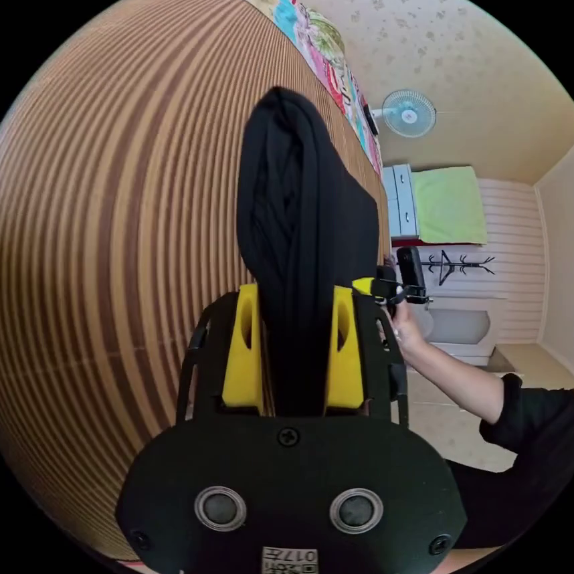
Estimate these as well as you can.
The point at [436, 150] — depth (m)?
approx. 1.49 m

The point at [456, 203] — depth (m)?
approx. 1.75 m

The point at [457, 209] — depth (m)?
approx. 1.77 m

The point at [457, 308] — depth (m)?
approx. 2.07 m

